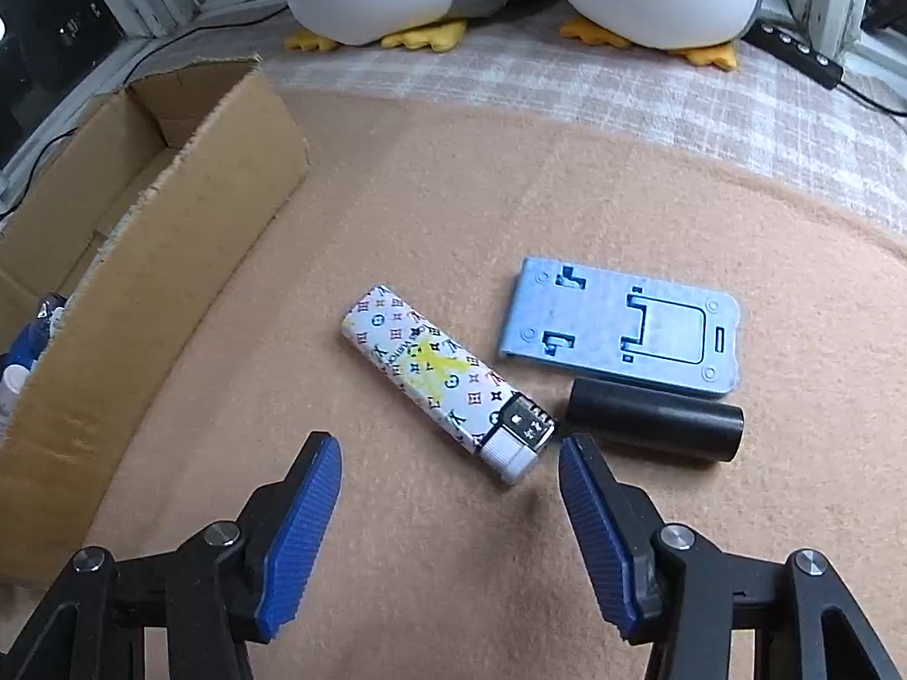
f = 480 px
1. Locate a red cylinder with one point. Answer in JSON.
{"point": null}
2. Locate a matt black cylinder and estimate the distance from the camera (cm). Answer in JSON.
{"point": [655, 419], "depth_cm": 12}
